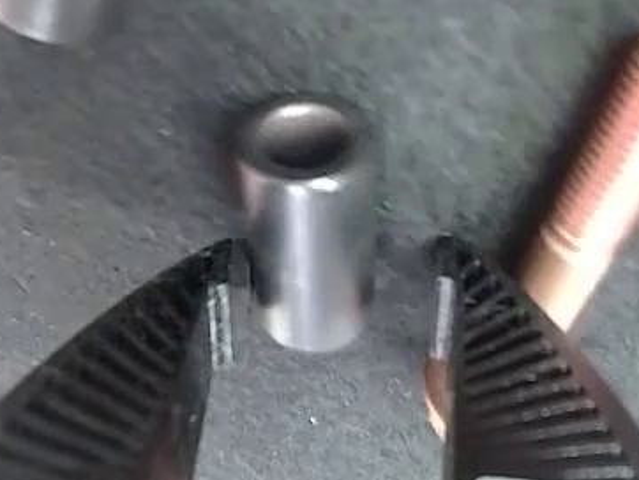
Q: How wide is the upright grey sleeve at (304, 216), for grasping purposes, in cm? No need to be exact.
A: It measures about 2 cm.
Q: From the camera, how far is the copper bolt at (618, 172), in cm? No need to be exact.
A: I'd estimate 11 cm.
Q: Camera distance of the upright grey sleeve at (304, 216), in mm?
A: Approximately 114 mm.
